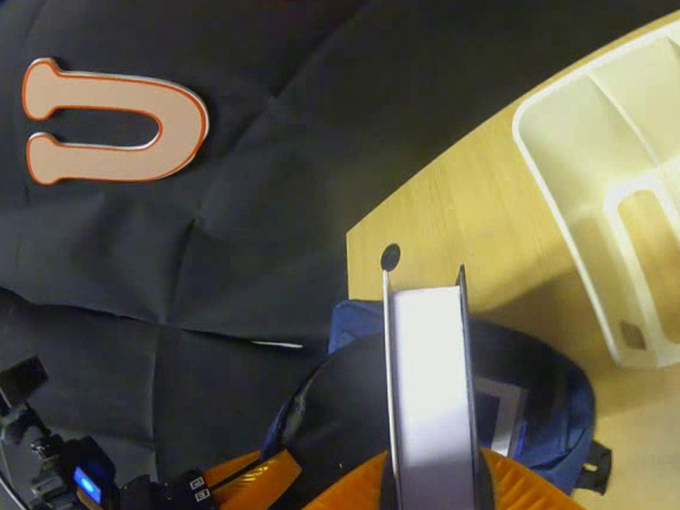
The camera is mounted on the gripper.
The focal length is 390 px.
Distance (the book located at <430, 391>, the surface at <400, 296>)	2.0 inches
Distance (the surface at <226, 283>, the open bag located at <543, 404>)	26.4 inches
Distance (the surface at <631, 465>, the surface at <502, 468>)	11.4 inches
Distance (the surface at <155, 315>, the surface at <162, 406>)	9.6 inches
